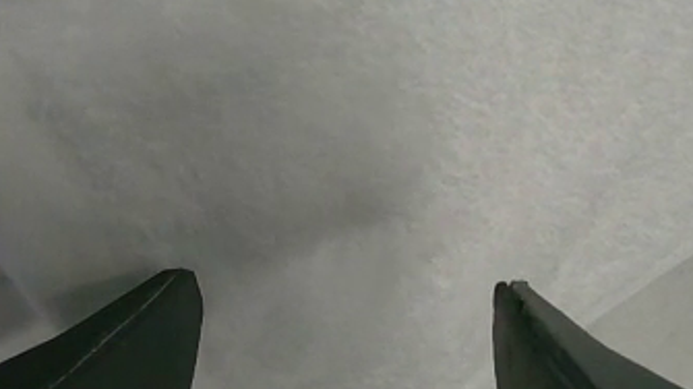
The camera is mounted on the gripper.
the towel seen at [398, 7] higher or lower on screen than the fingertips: higher
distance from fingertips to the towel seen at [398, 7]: 2 in
